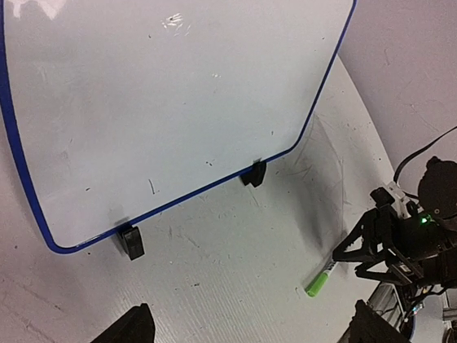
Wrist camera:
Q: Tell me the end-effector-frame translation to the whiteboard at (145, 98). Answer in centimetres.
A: left 6.3, up 6.7 and forward 8.9
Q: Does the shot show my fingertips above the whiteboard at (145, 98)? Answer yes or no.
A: no
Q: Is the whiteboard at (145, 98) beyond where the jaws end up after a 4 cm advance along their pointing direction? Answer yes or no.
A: yes
